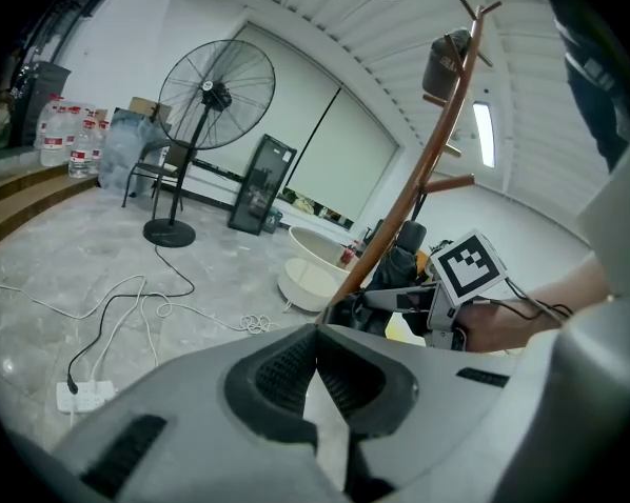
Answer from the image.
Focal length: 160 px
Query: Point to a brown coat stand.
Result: [426, 169]
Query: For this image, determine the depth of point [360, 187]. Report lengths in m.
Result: 3.07
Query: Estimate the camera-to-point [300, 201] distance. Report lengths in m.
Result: 2.54
